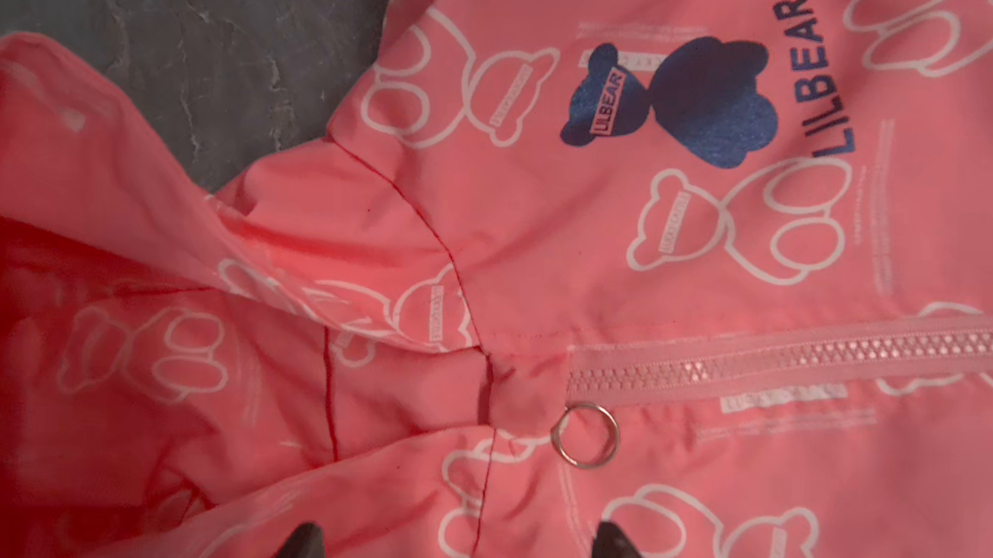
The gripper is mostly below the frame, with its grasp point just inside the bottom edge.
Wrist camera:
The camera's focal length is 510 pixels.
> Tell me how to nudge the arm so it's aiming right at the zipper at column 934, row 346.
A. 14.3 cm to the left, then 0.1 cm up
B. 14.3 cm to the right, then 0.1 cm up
B
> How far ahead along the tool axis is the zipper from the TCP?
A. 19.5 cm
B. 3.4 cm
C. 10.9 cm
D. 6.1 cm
D
